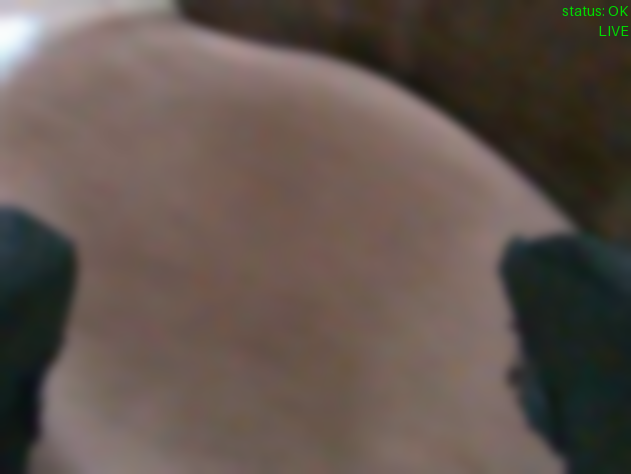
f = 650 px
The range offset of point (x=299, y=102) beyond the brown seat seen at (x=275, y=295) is 19.4 cm.
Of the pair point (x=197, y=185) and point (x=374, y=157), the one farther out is point (x=374, y=157).
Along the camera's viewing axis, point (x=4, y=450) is 6.8 cm out.
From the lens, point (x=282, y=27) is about 74.8 cm away.
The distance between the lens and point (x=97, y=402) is 35.9 cm.
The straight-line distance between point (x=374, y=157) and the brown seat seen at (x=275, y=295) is 20.2 cm.
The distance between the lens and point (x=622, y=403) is 8.0 cm.
